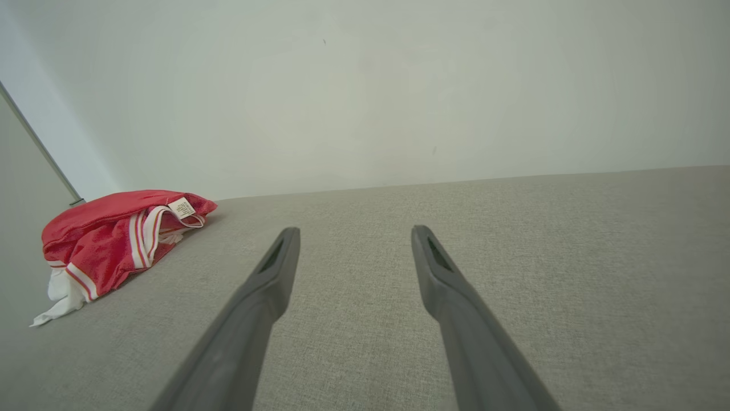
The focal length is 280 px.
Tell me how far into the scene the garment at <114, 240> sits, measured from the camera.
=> 0.374 m
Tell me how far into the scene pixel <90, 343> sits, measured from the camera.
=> 0.288 m
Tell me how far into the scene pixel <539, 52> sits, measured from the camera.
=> 0.436 m
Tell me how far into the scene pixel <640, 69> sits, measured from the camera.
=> 0.402 m
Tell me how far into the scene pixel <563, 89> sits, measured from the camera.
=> 0.449 m
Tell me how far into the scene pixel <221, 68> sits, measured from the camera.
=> 0.632 m
